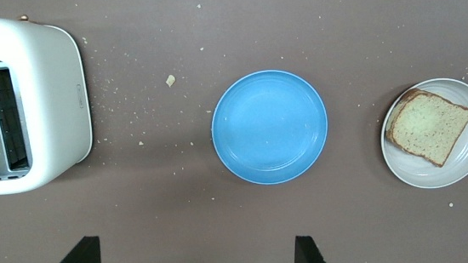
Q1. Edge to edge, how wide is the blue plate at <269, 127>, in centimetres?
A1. approx. 19.9 cm

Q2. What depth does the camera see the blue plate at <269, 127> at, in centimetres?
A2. approx. 58.3 cm

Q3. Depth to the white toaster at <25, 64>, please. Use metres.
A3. approx. 0.399 m

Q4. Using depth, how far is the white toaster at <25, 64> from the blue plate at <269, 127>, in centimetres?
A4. approx. 38.2 cm

